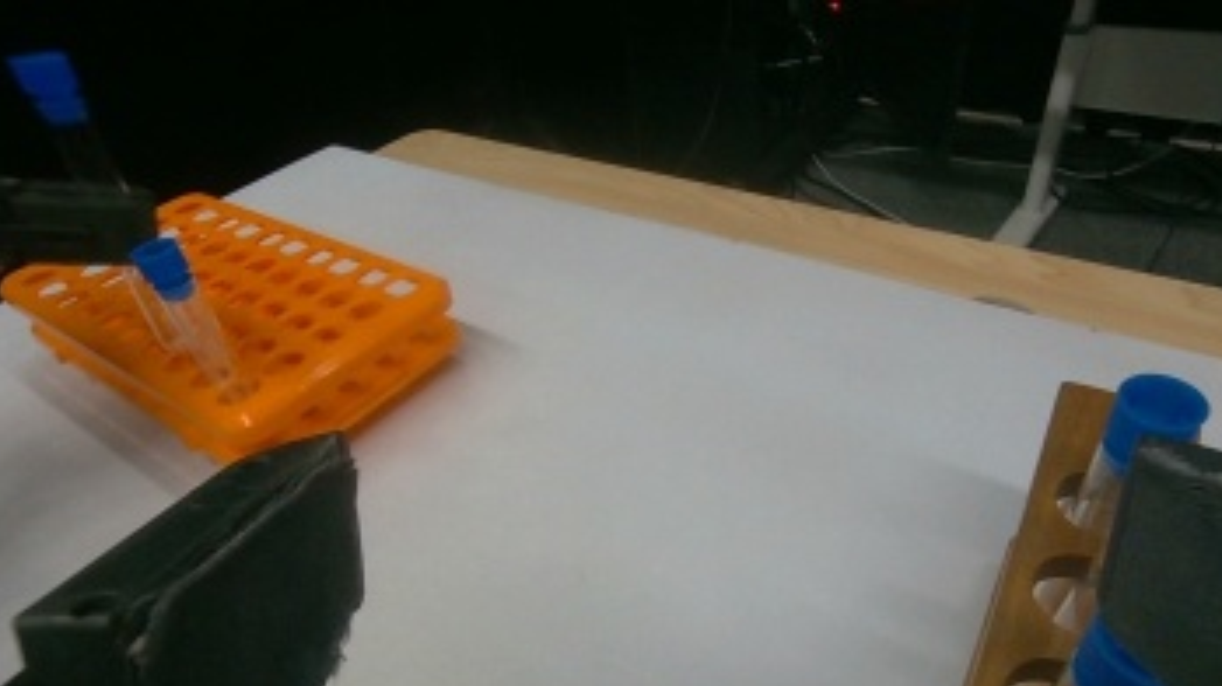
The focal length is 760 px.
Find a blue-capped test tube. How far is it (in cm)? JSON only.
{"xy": [159, 253], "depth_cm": 27.1}
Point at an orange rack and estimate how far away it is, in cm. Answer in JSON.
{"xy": [334, 316], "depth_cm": 35.2}
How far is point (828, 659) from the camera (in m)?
0.25
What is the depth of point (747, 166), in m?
1.65
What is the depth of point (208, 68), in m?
1.10
